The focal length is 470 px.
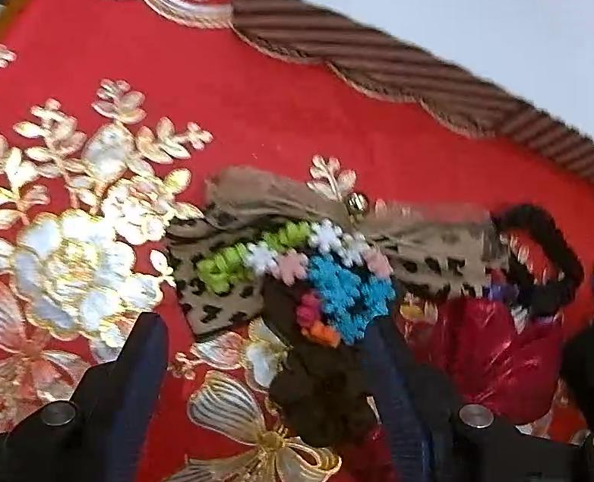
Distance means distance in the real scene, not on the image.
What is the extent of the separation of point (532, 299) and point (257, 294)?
12.6 cm

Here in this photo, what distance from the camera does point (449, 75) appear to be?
204 millimetres

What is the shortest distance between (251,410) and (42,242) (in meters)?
0.110

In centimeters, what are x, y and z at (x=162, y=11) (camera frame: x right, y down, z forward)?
(-6.6, -11.5, 20.9)

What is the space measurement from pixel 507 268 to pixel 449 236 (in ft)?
0.113

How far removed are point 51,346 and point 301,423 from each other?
0.103 meters

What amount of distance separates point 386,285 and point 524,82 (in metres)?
0.178

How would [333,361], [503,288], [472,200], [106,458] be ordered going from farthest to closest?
[472,200]
[503,288]
[333,361]
[106,458]

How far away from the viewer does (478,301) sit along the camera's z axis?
17.0 cm

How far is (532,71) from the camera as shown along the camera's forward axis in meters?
0.262

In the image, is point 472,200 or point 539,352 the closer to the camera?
point 539,352

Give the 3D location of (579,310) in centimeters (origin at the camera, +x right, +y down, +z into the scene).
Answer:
(16.1, 4.1, 23.1)

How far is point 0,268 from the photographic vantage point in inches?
6.54

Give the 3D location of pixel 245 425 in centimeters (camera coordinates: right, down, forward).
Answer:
(-2.0, 7.5, 17.8)

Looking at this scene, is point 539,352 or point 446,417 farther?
point 539,352

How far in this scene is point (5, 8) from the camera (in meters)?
0.186

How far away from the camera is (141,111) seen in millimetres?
196

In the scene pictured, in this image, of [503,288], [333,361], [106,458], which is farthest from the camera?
[503,288]

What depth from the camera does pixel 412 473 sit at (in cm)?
7.8

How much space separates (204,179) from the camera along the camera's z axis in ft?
0.646

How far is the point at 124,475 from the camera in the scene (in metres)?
0.077

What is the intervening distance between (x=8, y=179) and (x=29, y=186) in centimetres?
1.0

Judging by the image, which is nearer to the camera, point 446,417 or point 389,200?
point 446,417
